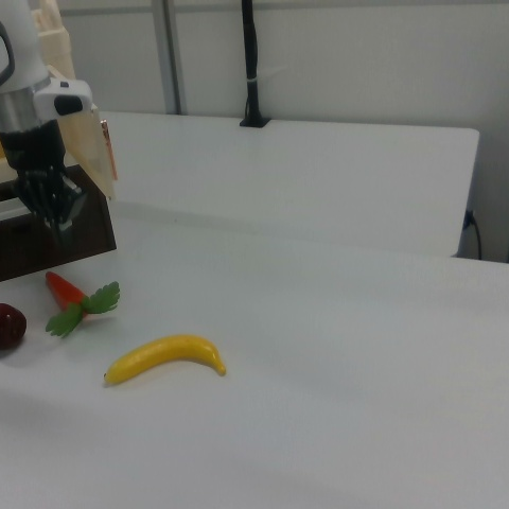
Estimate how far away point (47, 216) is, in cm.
86.6
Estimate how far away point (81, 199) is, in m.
0.83
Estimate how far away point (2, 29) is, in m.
0.69
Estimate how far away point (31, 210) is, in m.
0.88
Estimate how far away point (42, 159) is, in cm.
79.5
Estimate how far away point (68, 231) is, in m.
0.88
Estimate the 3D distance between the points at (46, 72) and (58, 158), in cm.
10.5
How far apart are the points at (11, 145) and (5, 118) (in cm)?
4.0
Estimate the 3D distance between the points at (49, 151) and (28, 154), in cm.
2.6
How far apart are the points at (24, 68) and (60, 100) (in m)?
0.05
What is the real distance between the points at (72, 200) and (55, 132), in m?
0.09
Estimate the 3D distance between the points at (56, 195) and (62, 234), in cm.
6.7
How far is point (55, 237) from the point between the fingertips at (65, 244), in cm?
2.0
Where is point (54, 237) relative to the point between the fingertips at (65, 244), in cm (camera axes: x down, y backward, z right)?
-1.0, 1.4, -1.2
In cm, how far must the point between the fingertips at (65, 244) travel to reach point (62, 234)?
2.3
